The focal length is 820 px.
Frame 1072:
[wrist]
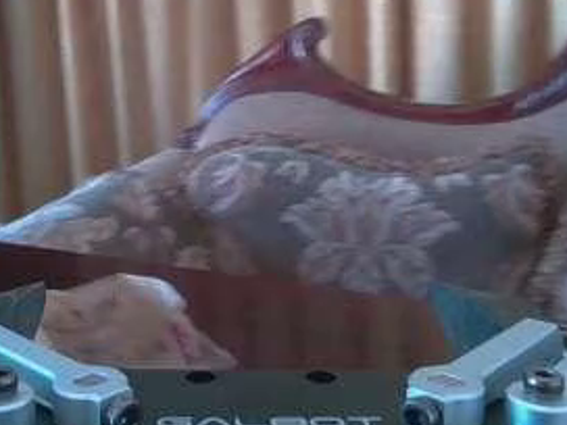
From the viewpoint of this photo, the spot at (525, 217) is 4.9 feet away.
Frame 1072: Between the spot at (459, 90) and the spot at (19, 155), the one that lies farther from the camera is the spot at (19, 155).
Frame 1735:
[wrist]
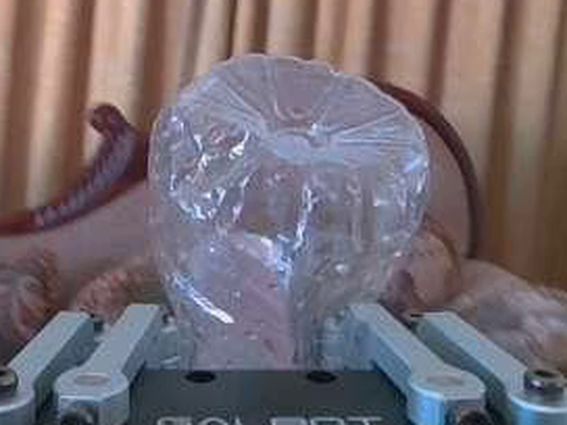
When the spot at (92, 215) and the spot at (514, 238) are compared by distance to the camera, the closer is the spot at (92, 215).
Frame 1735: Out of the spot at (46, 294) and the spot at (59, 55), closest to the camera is the spot at (46, 294).
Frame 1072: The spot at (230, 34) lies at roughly 8.1 feet from the camera.
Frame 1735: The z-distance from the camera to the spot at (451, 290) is 5.0 feet.
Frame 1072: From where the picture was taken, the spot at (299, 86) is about 6.0 feet away.
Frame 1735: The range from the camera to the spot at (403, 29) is 7.6 feet.
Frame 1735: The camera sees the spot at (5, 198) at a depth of 7.2 feet.
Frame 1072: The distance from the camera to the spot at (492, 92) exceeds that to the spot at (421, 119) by 1.7 feet.
